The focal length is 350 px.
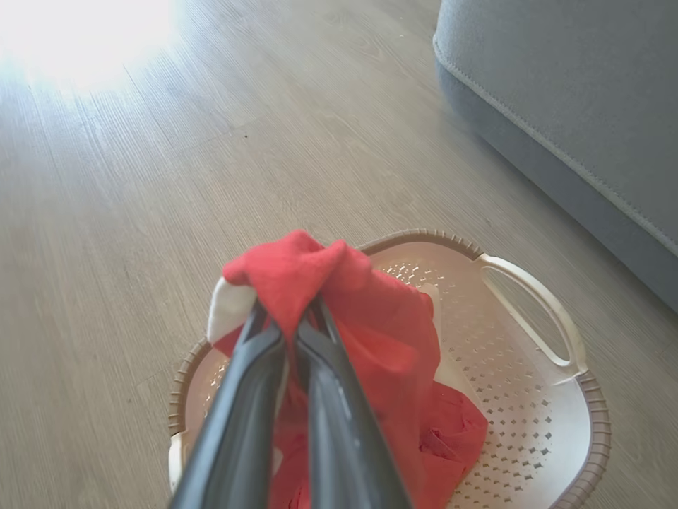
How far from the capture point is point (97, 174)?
1.707 feet

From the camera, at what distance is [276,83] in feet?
2.082

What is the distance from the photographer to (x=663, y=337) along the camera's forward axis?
18.11 inches

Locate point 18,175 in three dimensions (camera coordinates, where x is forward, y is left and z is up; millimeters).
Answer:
(511, 541, 133)

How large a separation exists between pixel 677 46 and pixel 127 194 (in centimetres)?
65.4

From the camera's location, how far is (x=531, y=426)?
321 millimetres

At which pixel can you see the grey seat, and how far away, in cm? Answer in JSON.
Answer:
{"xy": [614, 105], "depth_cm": 35.1}

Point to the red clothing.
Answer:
[304,272]

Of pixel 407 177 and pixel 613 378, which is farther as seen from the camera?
pixel 407 177

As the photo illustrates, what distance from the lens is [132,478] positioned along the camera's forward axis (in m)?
0.346

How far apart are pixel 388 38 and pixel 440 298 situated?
596 millimetres

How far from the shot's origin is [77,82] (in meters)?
0.617

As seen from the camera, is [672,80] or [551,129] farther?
[551,129]

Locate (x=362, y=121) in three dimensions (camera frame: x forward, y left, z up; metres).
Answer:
(0.599, -0.039, 0.230)

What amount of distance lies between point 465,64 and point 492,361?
369mm

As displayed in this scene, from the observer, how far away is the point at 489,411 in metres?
0.381

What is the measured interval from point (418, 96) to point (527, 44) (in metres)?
0.261

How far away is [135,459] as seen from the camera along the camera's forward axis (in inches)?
13.95

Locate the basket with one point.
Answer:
[529,297]

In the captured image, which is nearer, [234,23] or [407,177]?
[407,177]
